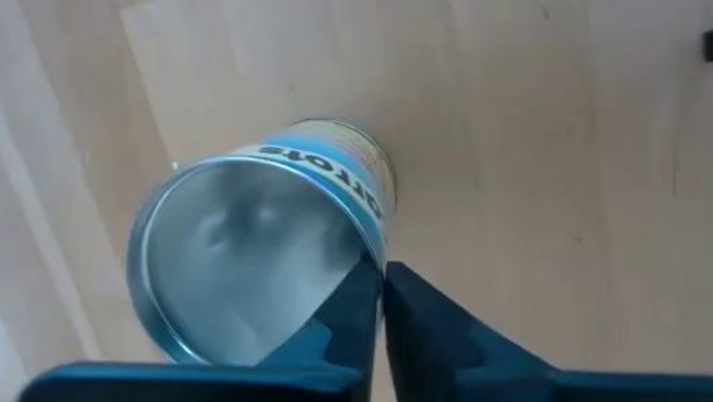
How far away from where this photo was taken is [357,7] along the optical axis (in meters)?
0.176

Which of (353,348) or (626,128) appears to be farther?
(626,128)

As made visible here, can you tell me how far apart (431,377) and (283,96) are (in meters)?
0.149

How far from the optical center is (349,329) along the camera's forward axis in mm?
69

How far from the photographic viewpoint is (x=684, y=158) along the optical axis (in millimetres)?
177

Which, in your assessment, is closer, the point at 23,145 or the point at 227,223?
the point at 227,223

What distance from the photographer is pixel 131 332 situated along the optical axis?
23.8cm

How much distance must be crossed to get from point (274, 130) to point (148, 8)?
76 mm

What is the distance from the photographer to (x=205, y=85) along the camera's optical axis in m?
0.193

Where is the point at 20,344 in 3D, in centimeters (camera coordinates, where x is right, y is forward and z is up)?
(-20.3, 25.2, -8.7)

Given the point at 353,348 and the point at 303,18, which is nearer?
the point at 353,348

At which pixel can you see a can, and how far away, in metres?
(255, 267), 0.124 metres

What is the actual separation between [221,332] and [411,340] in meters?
0.068

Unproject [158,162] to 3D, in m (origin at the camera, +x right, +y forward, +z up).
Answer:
(-0.096, 0.206, 0.019)

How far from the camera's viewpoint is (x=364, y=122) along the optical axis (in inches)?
7.43

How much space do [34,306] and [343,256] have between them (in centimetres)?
22.3

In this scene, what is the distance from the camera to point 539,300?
0.202 meters

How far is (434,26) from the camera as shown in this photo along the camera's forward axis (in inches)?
6.87
